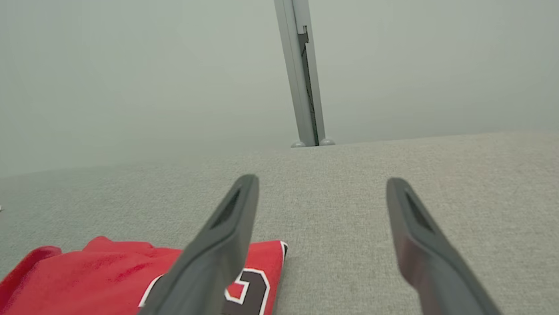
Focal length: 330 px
**Question:** If I'm looking through this camera, how far away is point (187, 36)?
**Answer:** approx. 0.737 m

**Question:** please estimate depth for point (272, 55)
**Answer:** approx. 0.713 m

**Question:** If I drew a straight line from point (551, 13) to point (186, 173), how long would it be?
**Answer:** approx. 0.708 m

**Question:** Depth estimate for point (322, 244), please.
**Answer:** approx. 0.277 m

**Question:** Determine the distance from point (84, 264) to point (322, 244).
**Answer:** approx. 0.188 m

**Question:** Would you say point (84, 264) is behind point (516, 302), depth-wise, from the camera's view? (yes/no)
**Answer:** yes

